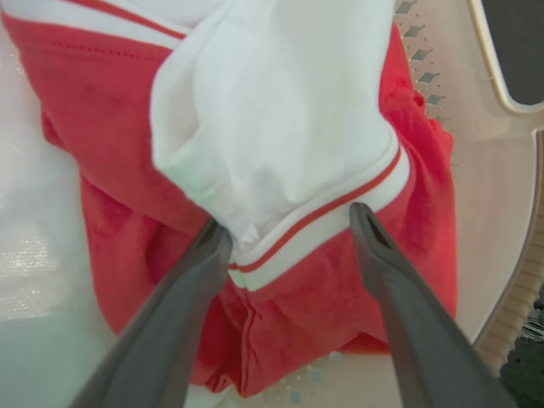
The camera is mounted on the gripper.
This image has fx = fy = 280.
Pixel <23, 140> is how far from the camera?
Roughly 121 mm
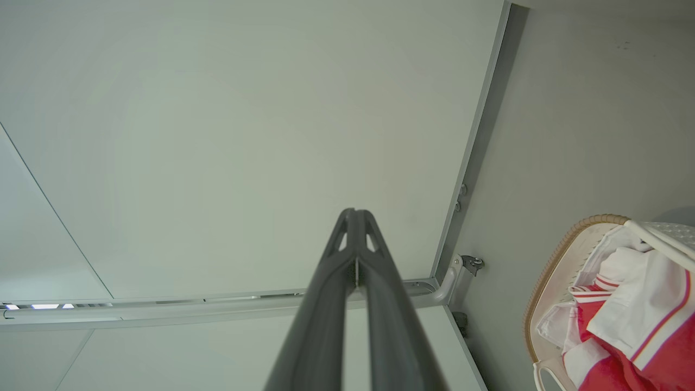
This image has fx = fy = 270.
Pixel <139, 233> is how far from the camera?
Roughly 783 mm
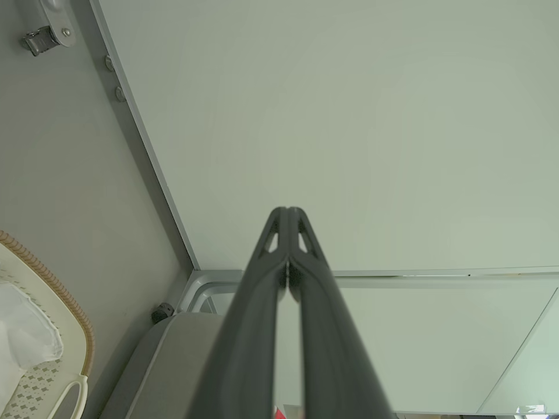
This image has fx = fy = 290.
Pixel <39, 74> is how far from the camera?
Roughly 497 mm
